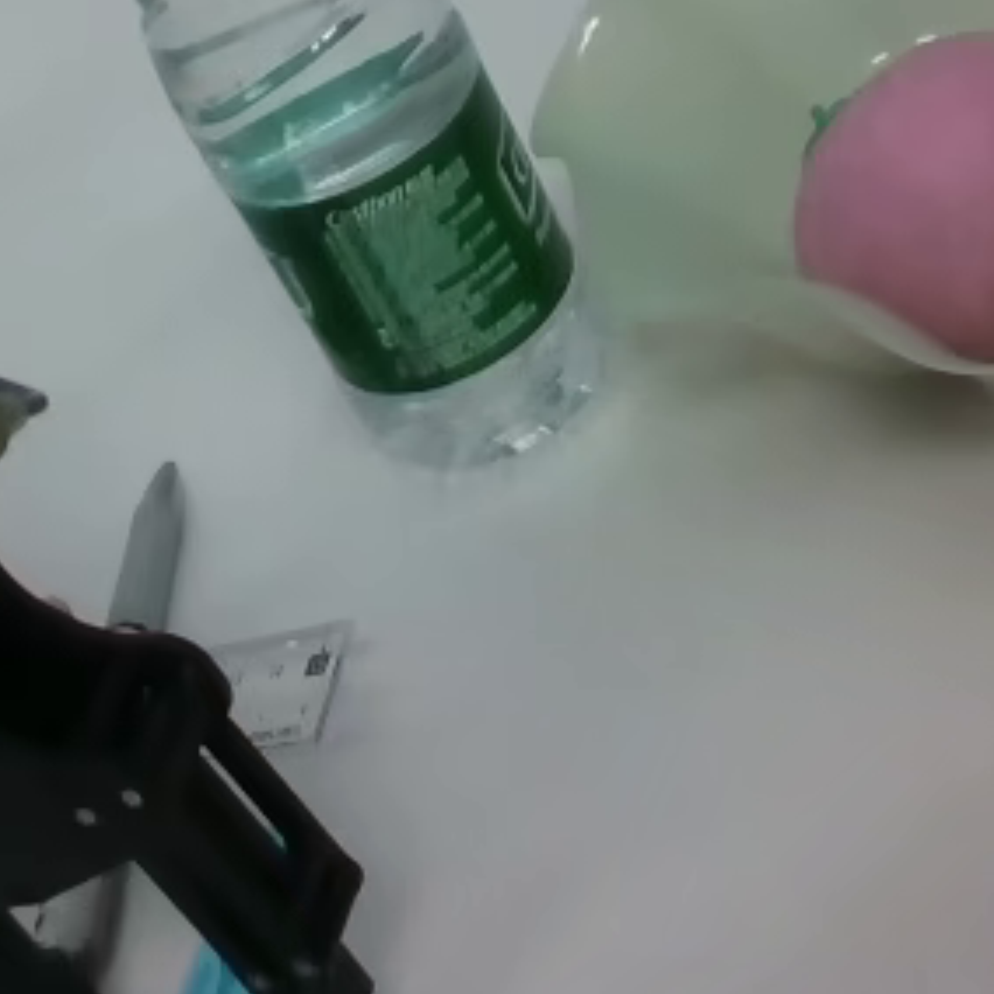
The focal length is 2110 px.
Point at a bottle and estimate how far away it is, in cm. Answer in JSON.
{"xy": [355, 145], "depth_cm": 41.1}
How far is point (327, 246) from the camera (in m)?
0.422
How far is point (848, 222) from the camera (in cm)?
39.5
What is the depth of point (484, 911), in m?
0.370
